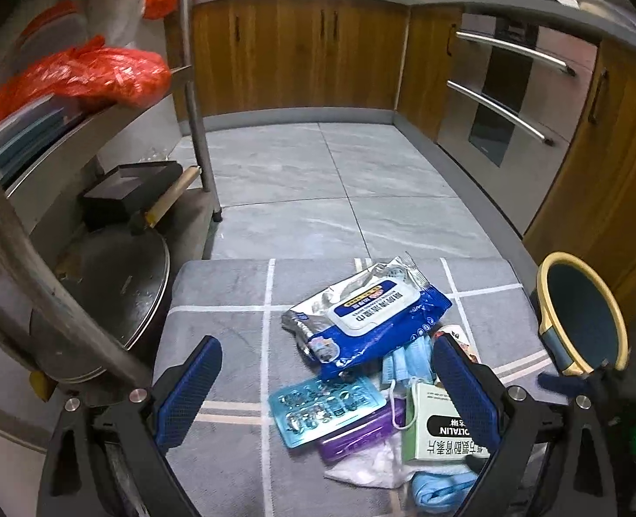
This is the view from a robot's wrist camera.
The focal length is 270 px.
Question: How much extra distance from the camera does the oven near (503,110) have compared with the teal blister pack near (324,410)?
[A] 32 centimetres
[B] 22 centimetres
Answer: A

Question: For the purple packet near (359,434) and the grey checked mat near (224,302), whose distance to the camera is larger?
[A] the purple packet
[B] the grey checked mat
Answer: B

Question: How far back from the lens is the large pan lid near (119,311)?
[A] 63 centimetres
[B] 29 centimetres
[C] 13 centimetres
Answer: B

Question: Give the depth of the spot at pixel (336,42) relative to the camera.
[A] 175 centimetres
[B] 101 centimetres
Answer: B

Question: Is the pale green medicine box near (442,429) in excess of 13 centimetres from the lens?
[A] Yes
[B] No
Answer: A

Question: Depth reading at the spot at pixel (142,290)?
[A] 60 centimetres
[B] 17 centimetres
[C] 32 centimetres
[D] 113 centimetres
Answer: C

Question: Tell me how far it is between the teal blister pack near (324,410) and the purple packet near (359,434).
[A] 18 centimetres
[B] 11 centimetres
[C] 4 centimetres
[D] 6 centimetres
Answer: C

Question: Can you tell how far the spot at pixel (248,138) is from the camera?
[A] 27 centimetres
[B] 120 centimetres
[C] 57 centimetres
Answer: B

